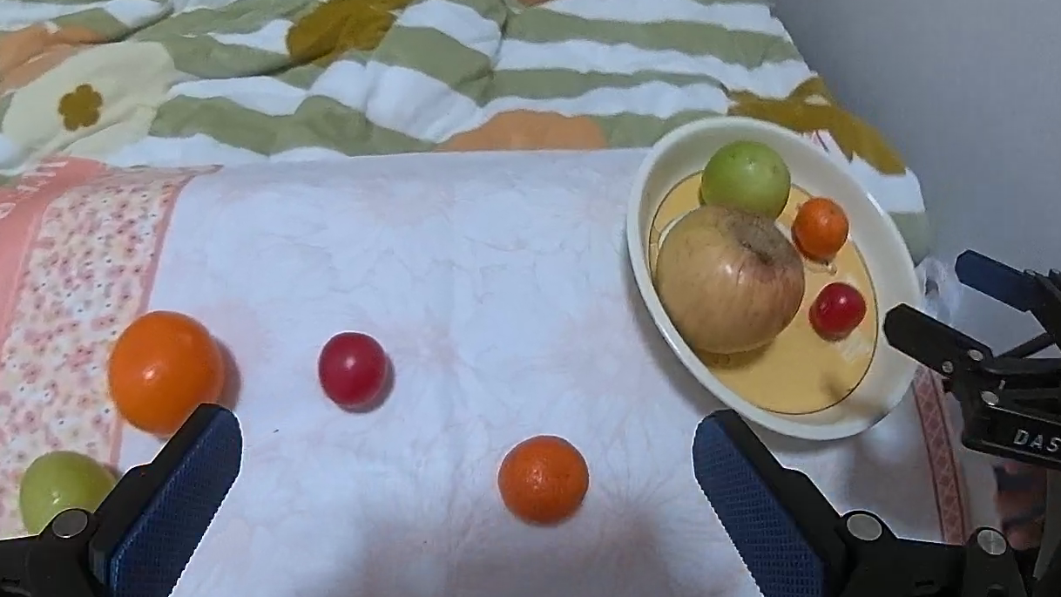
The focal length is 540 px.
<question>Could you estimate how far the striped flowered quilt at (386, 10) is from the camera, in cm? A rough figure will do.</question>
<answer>65 centimeters</answer>
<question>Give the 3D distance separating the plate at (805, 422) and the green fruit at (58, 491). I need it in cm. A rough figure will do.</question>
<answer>34 centimeters</answer>
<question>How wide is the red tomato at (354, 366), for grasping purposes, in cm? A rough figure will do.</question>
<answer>3 centimeters</answer>
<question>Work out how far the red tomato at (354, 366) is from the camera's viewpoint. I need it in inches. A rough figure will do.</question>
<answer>9 inches</answer>
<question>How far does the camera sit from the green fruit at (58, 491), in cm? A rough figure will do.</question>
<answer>16 centimeters</answer>
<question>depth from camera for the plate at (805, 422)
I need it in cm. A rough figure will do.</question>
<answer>21 centimeters</answer>
